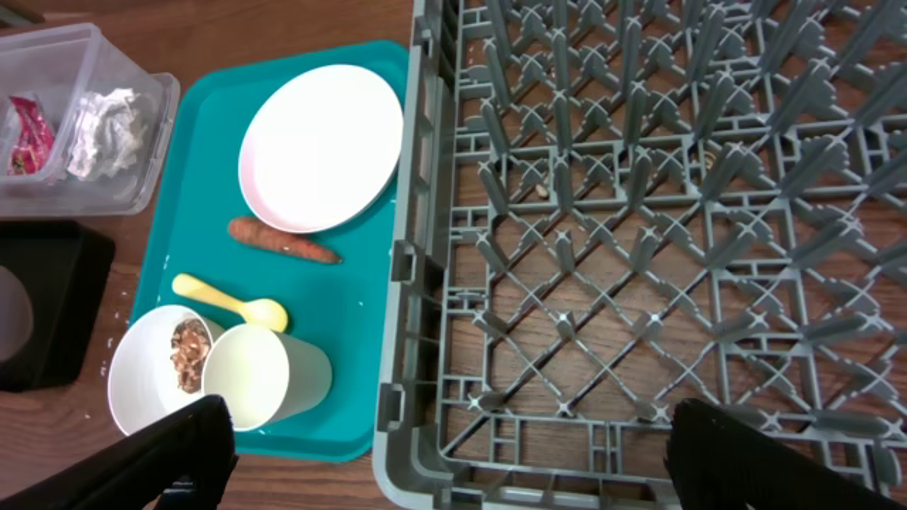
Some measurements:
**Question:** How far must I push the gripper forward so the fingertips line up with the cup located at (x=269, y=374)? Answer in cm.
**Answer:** 20.0 cm

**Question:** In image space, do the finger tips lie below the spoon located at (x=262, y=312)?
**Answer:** Yes

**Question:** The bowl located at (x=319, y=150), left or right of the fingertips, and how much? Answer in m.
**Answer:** 0.138 m left

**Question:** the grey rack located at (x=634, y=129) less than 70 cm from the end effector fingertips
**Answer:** Yes

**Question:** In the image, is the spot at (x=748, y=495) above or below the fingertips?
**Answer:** Below

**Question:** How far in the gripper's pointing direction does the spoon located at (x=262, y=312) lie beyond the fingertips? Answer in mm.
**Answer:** 298 mm

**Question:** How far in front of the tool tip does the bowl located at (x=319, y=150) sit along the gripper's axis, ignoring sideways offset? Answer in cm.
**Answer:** 40.7 cm

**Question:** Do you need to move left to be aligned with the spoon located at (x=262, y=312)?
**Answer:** Yes

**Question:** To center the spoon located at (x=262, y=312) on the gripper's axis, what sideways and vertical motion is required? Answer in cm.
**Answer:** 17.8 cm left / 16.0 cm down

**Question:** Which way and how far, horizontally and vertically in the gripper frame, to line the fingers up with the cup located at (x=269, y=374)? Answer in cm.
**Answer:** 13.5 cm left / 15.3 cm down

